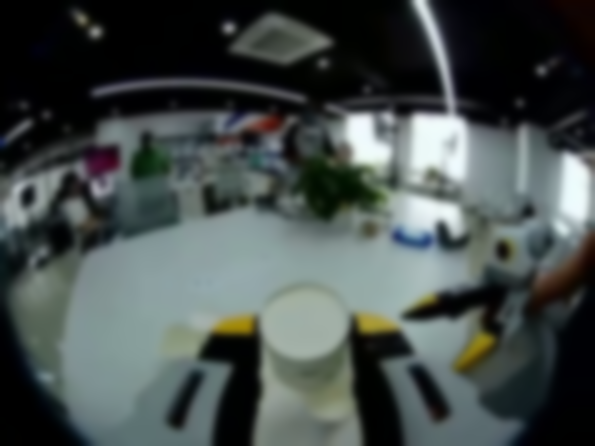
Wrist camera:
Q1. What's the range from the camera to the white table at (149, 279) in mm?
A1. Roughly 440 mm

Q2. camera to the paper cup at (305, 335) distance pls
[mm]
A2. Roughly 89 mm

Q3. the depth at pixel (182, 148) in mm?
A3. Roughly 3986 mm

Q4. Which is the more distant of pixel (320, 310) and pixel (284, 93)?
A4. Pixel (284, 93)

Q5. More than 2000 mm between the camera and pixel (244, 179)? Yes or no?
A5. Yes

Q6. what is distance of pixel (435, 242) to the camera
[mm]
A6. Roughly 692 mm

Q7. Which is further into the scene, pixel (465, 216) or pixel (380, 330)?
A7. Pixel (465, 216)

